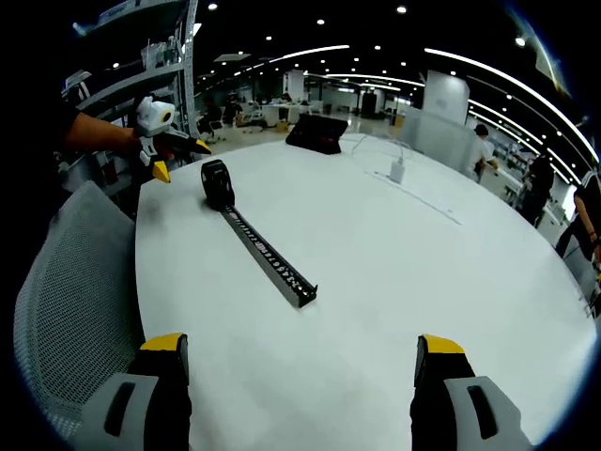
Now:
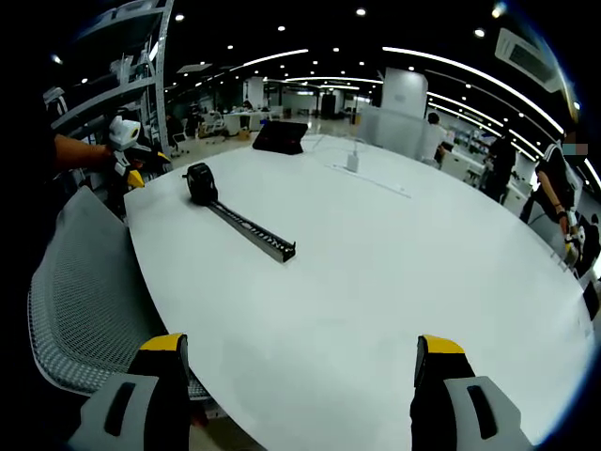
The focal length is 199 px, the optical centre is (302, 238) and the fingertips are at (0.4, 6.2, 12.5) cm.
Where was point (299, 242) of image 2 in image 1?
[321, 283]
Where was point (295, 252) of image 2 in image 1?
[316, 296]
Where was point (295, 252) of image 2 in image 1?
[316, 296]
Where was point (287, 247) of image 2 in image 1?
[307, 289]
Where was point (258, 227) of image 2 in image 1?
[274, 253]
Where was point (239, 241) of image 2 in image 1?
[249, 261]
